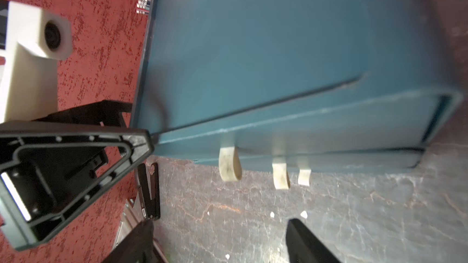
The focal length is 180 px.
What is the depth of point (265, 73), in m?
0.075
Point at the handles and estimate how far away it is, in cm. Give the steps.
Pixel: (229, 164)
Edges: (218, 164), (240, 163)
Apparent span = √((240 − 218)² + (164 − 163)²) = 22 px
True span ≈ 1.3 cm
Distance = focal length × true span ÷ apparent span = 180 × 1.3 ÷ 22 = 10.6 cm
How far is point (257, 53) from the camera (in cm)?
8.1
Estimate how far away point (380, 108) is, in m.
0.048
